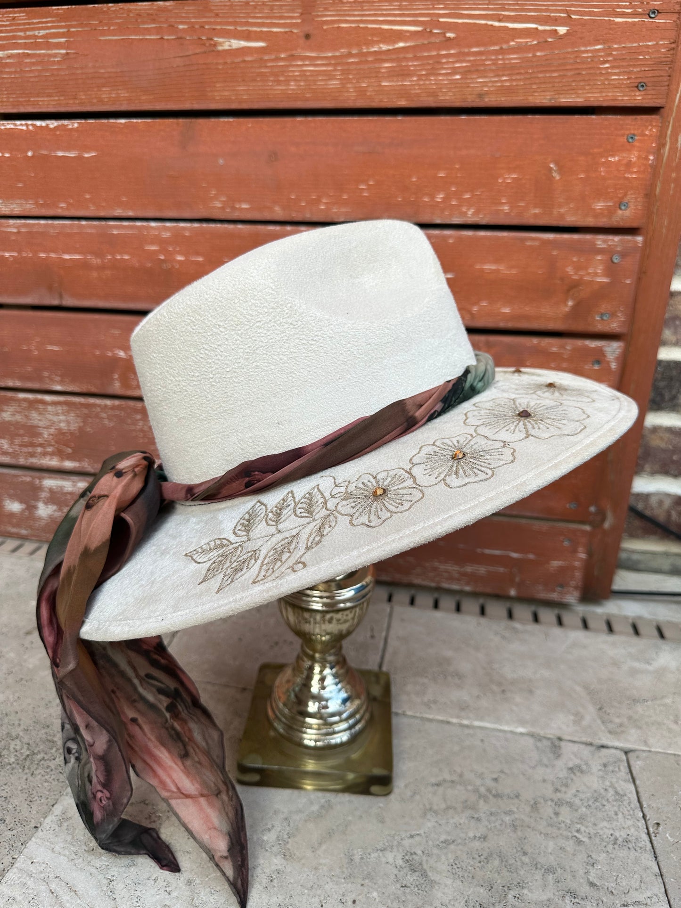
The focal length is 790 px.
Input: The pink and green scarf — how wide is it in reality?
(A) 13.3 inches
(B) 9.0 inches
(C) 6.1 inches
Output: (C) 6.1 inches
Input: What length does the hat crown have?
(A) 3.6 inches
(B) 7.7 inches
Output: (B) 7.7 inches
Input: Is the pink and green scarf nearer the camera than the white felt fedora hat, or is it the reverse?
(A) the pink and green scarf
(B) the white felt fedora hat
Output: (B) the white felt fedora hat
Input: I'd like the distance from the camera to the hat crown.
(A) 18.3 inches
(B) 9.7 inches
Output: (A) 18.3 inches
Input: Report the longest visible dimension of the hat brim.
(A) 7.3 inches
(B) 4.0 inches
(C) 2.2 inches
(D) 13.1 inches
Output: (D) 13.1 inches
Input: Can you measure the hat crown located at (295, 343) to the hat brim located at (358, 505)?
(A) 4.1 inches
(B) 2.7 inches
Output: (A) 4.1 inches
